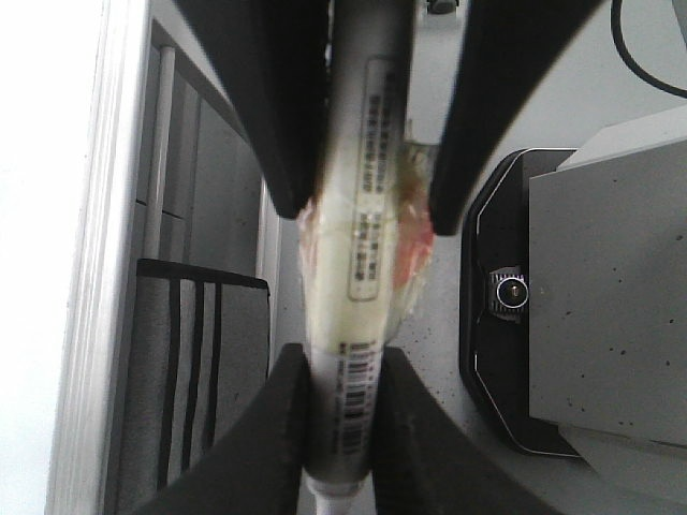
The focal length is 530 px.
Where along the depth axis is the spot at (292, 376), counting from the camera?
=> 96 millimeters
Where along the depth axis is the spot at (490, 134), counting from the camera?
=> 73 millimeters
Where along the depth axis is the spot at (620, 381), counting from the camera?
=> 573 millimeters
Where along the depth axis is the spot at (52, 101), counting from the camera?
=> 223 millimeters
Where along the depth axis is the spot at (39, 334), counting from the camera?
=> 215 millimeters
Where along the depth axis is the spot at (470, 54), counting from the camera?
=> 63 millimeters
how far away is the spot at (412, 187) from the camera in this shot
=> 85 millimeters
